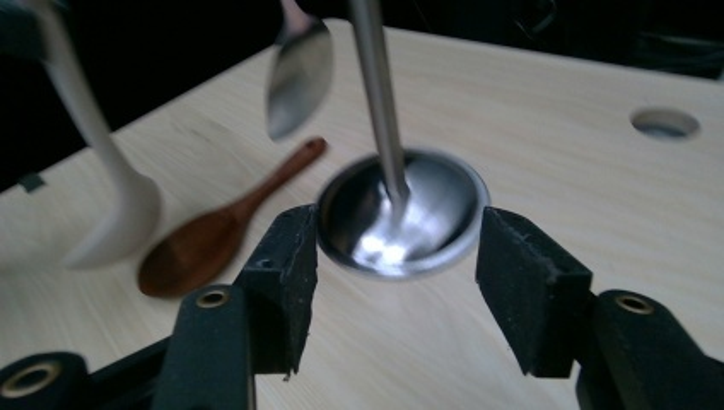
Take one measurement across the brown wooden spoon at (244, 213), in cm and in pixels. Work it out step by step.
Actual size ≈ 20.5 cm
Opposite edges: (145, 293), (325, 149)
Size in the image = √((325 - 145)² + (293 - 149)²) = 231 px
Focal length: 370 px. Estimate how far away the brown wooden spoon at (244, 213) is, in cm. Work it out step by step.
Distance from the camera = focal length · actual size / size in the image = 370 · 20.5 / 231 = 32.8 cm
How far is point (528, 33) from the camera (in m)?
1.45
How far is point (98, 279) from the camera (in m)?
0.32
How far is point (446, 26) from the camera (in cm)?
142.4
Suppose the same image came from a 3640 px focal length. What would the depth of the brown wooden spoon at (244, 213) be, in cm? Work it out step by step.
Distance from the camera = focal length · actual size / size in the image = 3640 · 20.5 / 231 = 323.0 cm
